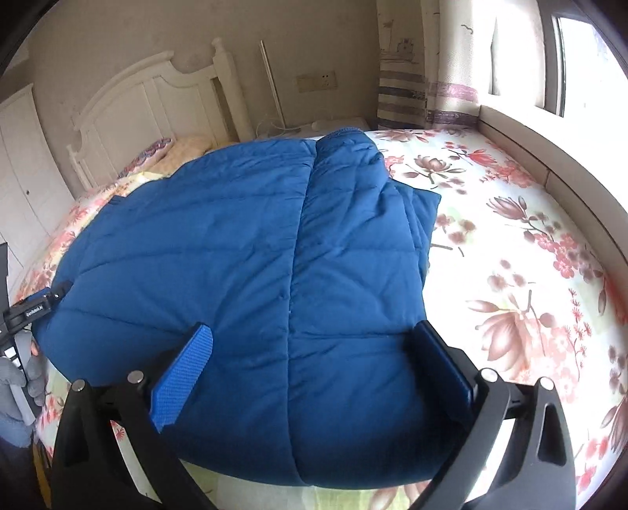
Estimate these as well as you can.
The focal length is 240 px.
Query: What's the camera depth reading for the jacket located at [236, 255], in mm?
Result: 147 mm.
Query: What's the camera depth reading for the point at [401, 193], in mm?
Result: 184 mm.
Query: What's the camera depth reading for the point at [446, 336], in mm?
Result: 130 mm.
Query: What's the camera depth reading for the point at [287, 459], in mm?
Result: 75 mm.
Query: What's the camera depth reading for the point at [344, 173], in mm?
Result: 193 mm.
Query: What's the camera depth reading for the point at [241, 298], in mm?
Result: 127 mm.
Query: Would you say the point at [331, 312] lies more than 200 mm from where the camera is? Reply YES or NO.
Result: NO.
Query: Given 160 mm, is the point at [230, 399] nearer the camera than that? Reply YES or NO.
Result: YES.
